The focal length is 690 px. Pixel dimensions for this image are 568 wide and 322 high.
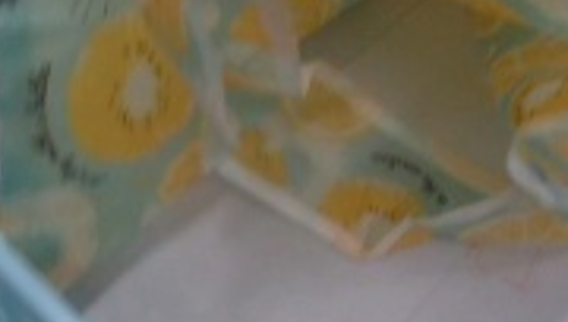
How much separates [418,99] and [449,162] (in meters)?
0.034

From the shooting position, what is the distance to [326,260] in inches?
10.06

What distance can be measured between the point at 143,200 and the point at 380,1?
0.557 feet

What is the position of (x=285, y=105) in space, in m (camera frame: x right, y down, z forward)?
(0.000, -0.022, 0.277)

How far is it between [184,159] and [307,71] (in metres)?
0.083

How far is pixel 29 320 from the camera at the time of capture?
15.2cm

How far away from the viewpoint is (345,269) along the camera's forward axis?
254 millimetres

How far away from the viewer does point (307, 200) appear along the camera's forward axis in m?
0.270

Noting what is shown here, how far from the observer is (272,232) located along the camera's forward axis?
10.20 inches

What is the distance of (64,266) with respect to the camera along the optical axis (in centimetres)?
22.3

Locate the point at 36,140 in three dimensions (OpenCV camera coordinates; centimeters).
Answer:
(-7.2, -0.6, 19.4)

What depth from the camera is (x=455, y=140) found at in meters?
0.298

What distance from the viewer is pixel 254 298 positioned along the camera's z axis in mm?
242

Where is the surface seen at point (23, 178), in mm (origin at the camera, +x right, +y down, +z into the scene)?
(-77, 5, 197)

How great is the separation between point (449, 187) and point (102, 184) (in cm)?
14.2

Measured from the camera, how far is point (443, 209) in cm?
27.8
